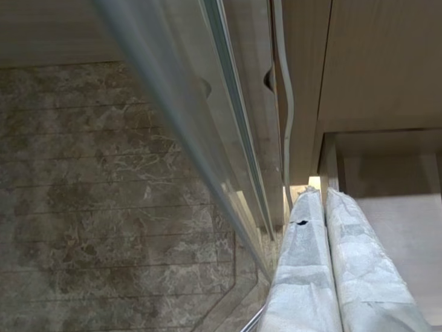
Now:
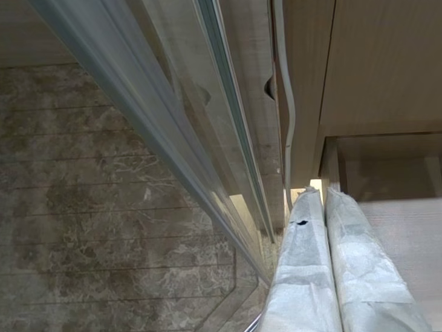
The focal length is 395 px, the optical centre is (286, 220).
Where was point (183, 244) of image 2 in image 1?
[183, 241]
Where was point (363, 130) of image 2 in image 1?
[360, 126]
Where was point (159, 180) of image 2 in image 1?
[160, 178]
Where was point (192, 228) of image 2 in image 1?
[192, 225]
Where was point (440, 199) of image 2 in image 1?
[437, 195]
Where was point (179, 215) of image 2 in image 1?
[179, 213]
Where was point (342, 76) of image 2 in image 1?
[339, 70]
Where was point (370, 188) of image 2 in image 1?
[368, 185]
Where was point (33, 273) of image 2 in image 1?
[34, 270]
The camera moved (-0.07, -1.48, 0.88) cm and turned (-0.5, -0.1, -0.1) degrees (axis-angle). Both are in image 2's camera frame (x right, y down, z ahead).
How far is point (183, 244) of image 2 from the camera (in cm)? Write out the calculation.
Match in image 1: (183, 241)
Lens distortion: small
Corrected for the turn = (183, 241) rotated by (0.5, 0.1, 0.1) degrees = (184, 237)
Shift in y = 237 - 244 = -7 px, too small to triangulate
Depth by eye ≈ 98.4 cm
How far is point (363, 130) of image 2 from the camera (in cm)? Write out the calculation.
Match in image 1: (360, 126)
Lens distortion: small
Corrected for the turn = (360, 126) rotated by (0.5, 0.1, 0.1) degrees = (361, 122)
Shift in y = 122 - 130 = -8 px, too small to triangulate
Depth by eye ≈ 60.2 cm
